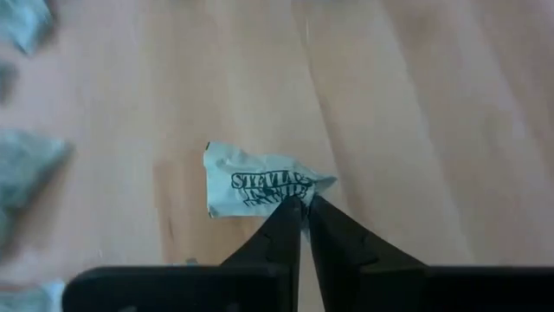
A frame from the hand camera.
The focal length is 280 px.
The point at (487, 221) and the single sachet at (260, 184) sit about 4 in from each other.
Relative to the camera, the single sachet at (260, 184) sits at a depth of 4 in.
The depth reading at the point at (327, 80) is 6 in.
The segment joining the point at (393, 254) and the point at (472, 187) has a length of 3 in.
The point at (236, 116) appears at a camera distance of 5 in.
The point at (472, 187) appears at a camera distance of 5 in.
